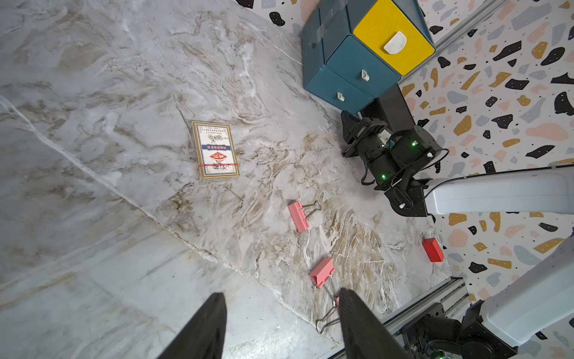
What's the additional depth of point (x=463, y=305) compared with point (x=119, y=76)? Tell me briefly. Point (x=463, y=305) is farther from the camera than point (x=119, y=76) by 333 mm.
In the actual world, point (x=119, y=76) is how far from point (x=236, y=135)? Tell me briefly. The Euclidean distance from point (x=119, y=76) to point (x=236, y=135) measures 176 mm.
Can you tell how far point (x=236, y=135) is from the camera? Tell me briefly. Point (x=236, y=135) lies at roughly 360 mm from the camera.
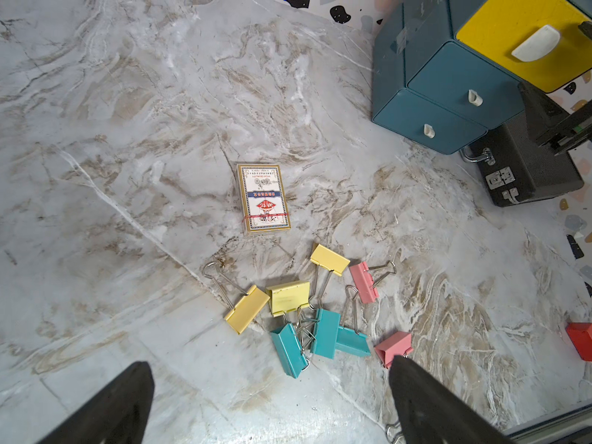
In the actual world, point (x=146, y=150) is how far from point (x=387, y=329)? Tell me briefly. The Euclidean distance from point (x=146, y=150) to point (x=387, y=329) measures 390 mm.
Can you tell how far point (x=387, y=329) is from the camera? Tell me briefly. Point (x=387, y=329) lies at roughly 359 mm from the camera.
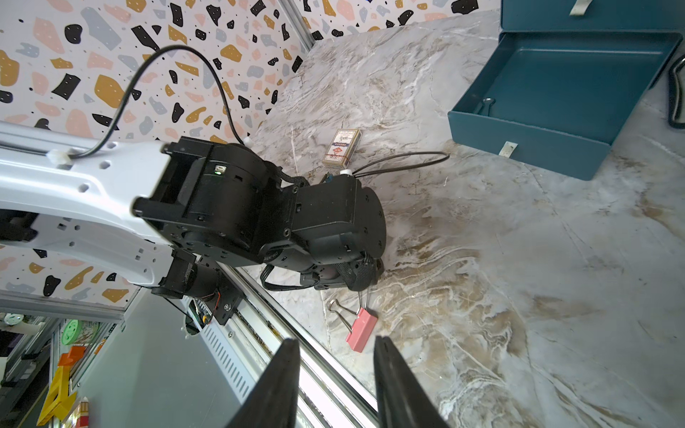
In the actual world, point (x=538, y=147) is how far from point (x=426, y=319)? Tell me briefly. The Euclidean distance from point (x=538, y=147) to point (x=426, y=319) measures 252 mm.
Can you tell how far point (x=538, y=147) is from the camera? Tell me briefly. Point (x=538, y=147) lies at roughly 306 mm from the camera.
